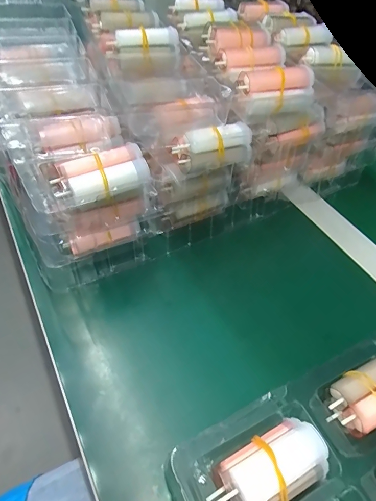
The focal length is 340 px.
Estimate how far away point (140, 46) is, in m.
0.328
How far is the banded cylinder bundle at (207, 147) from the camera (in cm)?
29.8
